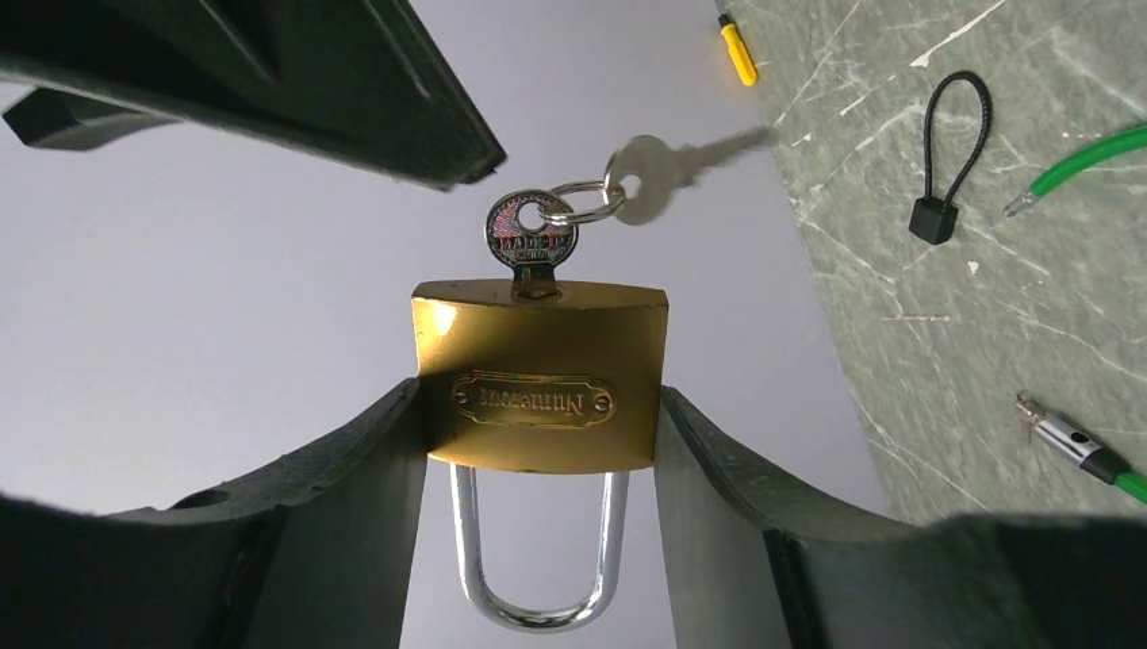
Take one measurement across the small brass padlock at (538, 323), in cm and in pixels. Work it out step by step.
Actual size ≈ 6.4 cm
Edge pixels: (531, 470), (546, 192)
Size in the image = √((546 − 531)² + (470 − 192)²) = 278 px
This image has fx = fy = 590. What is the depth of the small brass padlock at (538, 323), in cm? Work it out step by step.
Distance = focal length × actual size ÷ size in the image = 590 × 6.4 ÷ 278 = 13.6 cm
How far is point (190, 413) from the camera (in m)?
0.704
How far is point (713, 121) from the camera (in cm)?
76.4
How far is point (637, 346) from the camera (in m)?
0.131
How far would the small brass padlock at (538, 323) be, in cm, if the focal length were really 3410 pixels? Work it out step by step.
Distance = focal length × actual size ÷ size in the image = 3410 × 6.4 ÷ 278 = 78.5 cm
